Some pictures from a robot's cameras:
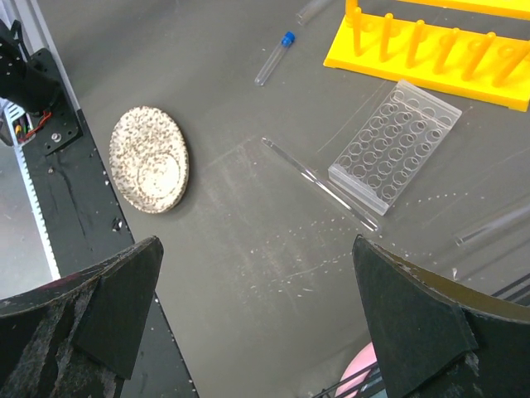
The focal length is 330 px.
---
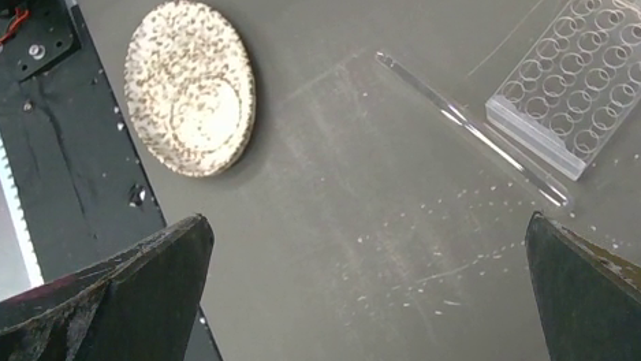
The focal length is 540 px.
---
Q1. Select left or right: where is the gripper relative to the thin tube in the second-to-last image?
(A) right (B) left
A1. B

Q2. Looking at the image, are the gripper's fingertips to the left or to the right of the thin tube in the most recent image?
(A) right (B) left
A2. B

